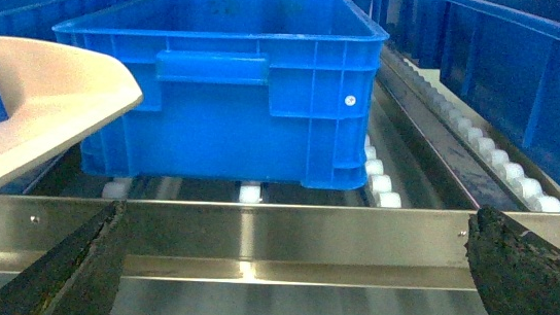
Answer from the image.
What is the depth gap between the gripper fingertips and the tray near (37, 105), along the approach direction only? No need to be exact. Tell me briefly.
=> The tray near (37, 105): 20 centimeters.
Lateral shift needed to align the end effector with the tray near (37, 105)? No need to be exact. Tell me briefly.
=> About 18 centimeters left.
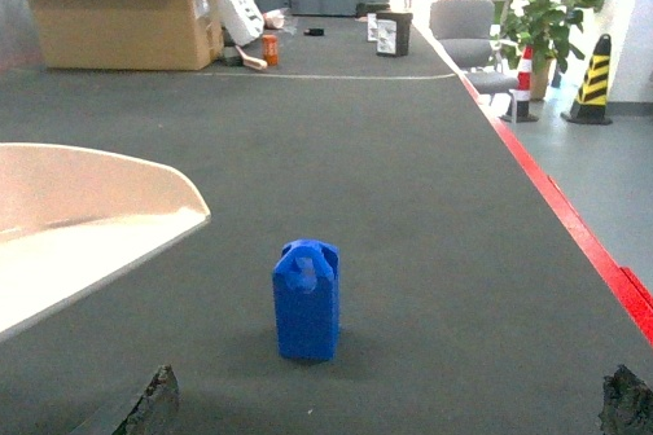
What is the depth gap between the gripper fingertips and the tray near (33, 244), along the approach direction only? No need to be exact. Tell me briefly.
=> The tray near (33, 244): 23 centimeters.
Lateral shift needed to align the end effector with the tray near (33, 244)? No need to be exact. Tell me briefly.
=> About 22 centimeters left.
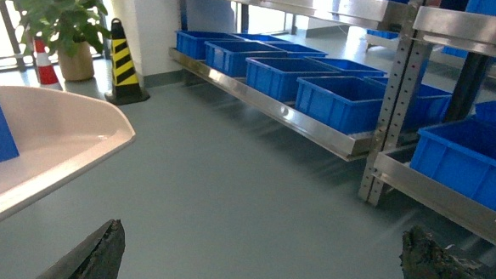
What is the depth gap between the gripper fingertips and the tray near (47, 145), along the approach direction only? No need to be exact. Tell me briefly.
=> The tray near (47, 145): 20 centimeters.
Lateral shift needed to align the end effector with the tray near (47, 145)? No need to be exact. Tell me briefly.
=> About 18 centimeters left.
